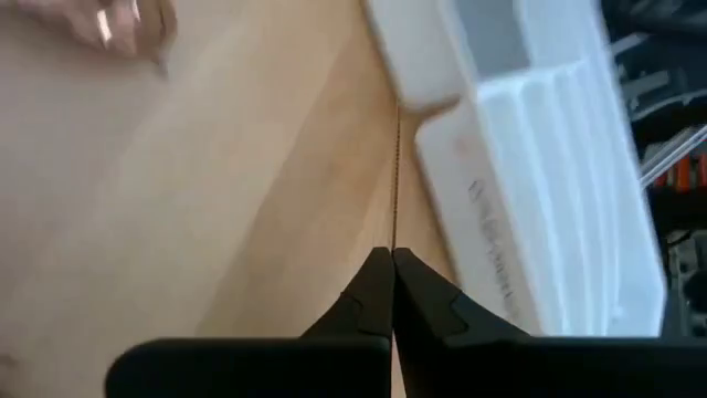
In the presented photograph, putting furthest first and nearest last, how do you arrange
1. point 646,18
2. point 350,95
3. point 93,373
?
point 646,18, point 350,95, point 93,373

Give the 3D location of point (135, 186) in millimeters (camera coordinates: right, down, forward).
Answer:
(-65, -5, 104)

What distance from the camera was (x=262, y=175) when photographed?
0.133 metres

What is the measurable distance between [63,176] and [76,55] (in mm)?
34

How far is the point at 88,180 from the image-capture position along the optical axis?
9.7 cm

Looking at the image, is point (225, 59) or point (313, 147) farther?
point (313, 147)

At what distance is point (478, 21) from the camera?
268mm

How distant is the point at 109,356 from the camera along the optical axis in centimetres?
9.5

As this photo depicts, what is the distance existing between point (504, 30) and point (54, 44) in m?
0.308

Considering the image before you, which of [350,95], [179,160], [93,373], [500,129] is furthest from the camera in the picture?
[500,129]

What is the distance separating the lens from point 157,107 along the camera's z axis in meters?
0.111

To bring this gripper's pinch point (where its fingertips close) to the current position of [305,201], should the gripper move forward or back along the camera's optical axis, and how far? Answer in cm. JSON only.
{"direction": "forward", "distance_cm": 3.5}

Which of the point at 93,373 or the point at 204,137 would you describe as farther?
the point at 204,137

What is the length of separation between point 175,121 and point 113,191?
0.095ft

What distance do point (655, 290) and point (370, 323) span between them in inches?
17.39

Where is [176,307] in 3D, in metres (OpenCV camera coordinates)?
(-0.054, 0.032, 0.107)

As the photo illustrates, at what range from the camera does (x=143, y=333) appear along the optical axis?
3.97 inches

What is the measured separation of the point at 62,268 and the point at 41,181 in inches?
0.89

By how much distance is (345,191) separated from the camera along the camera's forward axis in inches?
6.31

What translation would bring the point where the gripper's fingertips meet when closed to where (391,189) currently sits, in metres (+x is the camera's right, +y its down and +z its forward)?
(0.008, -0.026, 0.073)

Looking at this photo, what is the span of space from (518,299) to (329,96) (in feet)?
0.438

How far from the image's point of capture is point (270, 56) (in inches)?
5.60

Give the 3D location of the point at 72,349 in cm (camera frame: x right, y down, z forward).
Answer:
(-7.2, 3.7, 9.0)

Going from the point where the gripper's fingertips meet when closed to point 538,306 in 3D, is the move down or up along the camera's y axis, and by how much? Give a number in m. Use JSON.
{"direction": "down", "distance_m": 0.031}

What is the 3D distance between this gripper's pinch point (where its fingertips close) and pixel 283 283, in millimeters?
46

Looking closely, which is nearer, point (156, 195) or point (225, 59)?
point (156, 195)

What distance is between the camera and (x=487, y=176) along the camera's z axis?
0.539ft
